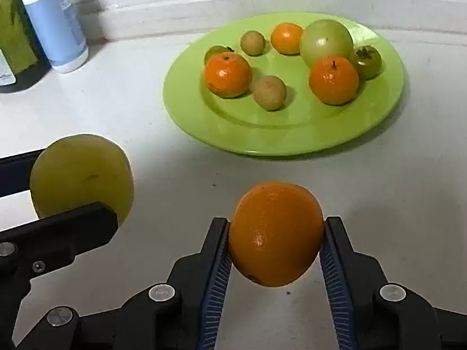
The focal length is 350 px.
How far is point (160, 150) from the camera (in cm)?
27.6
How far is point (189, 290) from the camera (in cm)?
7.9
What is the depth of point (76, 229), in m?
0.108
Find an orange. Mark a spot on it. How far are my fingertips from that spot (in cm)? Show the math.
Where the fingertips would meet: at (278, 229), depth ≈ 12.9 cm
Orange: at (278, 220), depth ≈ 10.1 cm
Ahead = object depth − fingertip depth = 10.1 − 12.9 = -2.8 cm
Right of the fingertips ≈ 0.0 cm
Down from the fingertips ≈ -1.1 cm
Distance = √(ahead² + right² + down²) = √((-2.8)² + 0.0² + (-1.1)²) = 3.0 cm
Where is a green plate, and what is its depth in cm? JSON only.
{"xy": [237, 125], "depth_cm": 27.2}
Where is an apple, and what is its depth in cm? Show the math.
Location: (325, 39)
Edges: (300, 45), (351, 38)
Size in pixels = √((351 − 300)² + (45 − 38)²) = 51 px
Physical size ≈ 4.6 cm
Distance = focal length × physical size / size in pixels = 350 × 4.6 / 51 = 31.6 cm
